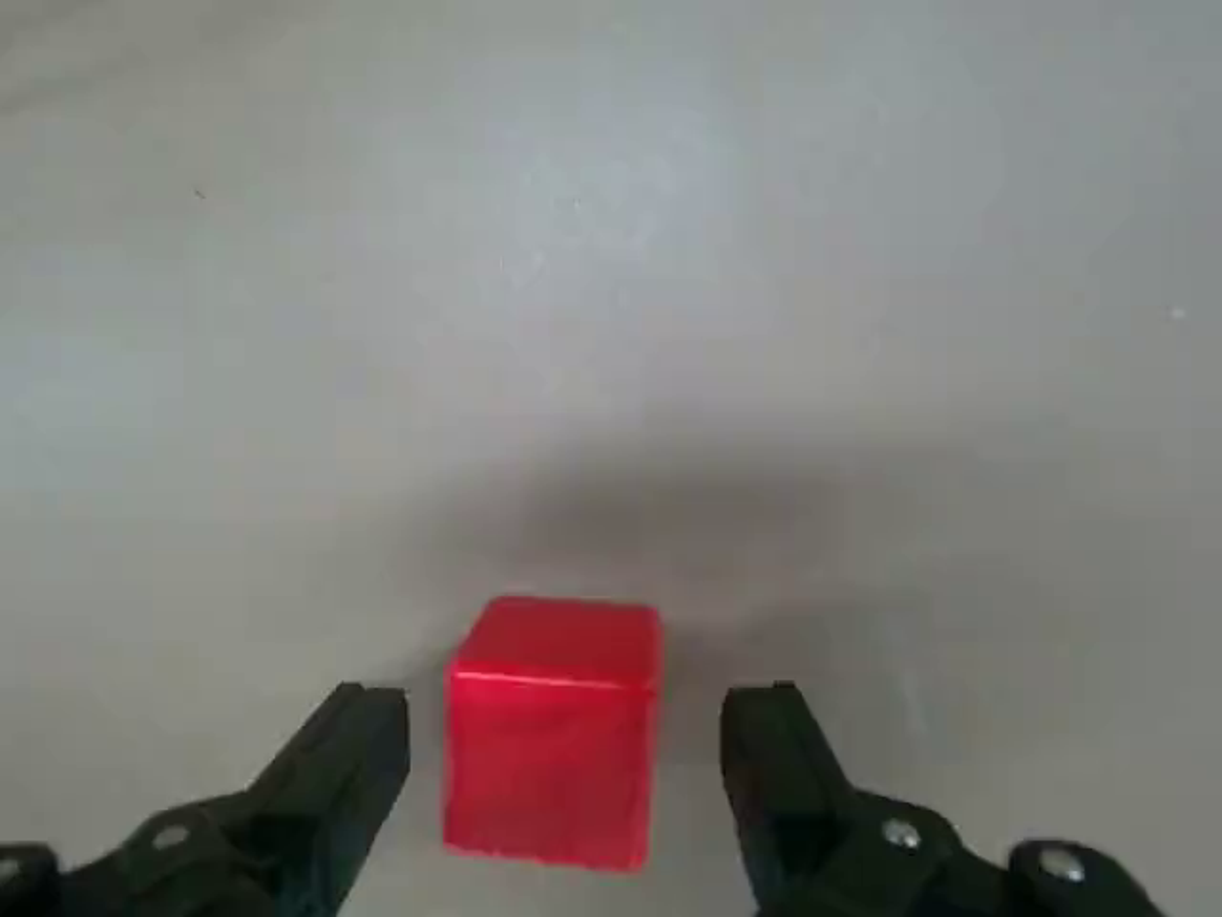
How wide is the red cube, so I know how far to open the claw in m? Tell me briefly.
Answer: To grasp the red cube, the gripper must open about 0.047 metres.
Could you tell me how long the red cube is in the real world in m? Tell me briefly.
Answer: In the real world, the longest dimension of the red cube is about 0.066 metres.
